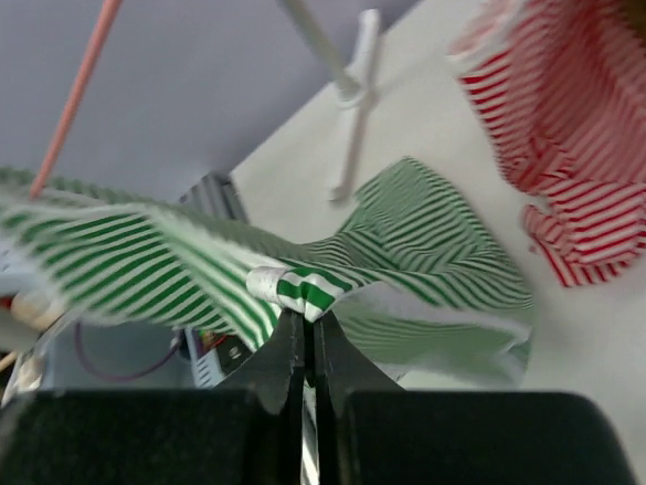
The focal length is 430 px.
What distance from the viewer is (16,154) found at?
67.2cm

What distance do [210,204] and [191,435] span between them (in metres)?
0.76

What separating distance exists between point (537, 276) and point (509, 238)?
51 millimetres

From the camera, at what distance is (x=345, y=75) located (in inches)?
24.56

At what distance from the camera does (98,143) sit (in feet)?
2.32

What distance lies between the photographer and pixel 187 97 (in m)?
0.71

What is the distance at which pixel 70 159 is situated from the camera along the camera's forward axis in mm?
707

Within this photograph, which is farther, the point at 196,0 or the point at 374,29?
the point at 374,29

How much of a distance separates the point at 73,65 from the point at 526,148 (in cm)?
61.5

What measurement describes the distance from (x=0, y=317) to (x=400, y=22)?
0.95 metres

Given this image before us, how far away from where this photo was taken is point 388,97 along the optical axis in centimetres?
64.3

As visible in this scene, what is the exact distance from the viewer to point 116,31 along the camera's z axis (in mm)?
612

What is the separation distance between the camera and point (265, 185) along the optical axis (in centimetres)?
70.9

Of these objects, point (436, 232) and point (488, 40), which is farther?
point (436, 232)

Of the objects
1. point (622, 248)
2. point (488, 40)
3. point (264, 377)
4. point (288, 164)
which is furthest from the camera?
point (288, 164)

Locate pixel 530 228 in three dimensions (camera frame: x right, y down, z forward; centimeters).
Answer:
(18.4, -1.3, 38.4)

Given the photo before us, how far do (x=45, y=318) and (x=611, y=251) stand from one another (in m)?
1.00

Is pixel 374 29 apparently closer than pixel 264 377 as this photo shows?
No

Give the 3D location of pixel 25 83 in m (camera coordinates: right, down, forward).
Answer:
(-0.425, -0.227, 0.611)

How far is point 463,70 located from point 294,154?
0.44 m

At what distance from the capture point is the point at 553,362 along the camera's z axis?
36.5 cm

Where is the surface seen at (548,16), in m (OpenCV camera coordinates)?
(0.141, -0.141, 0.274)

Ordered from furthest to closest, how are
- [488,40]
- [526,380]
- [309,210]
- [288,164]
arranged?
[288,164]
[309,210]
[526,380]
[488,40]
